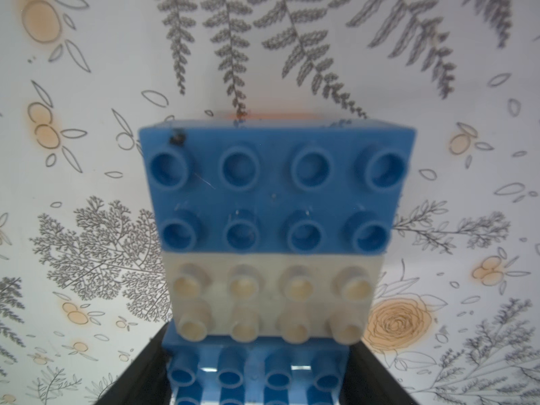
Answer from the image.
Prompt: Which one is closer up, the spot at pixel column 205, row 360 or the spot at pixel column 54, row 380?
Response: spot at pixel column 205, row 360

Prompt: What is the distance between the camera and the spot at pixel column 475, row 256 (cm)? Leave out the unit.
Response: 11.5

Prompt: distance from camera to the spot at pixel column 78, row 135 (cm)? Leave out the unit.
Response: 8.4

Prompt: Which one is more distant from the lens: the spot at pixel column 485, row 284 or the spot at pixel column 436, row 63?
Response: spot at pixel column 485, row 284

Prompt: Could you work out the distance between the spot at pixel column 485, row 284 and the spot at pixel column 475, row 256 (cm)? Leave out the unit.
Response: 1.9

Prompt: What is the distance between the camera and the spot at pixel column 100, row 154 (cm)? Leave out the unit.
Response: 8.7

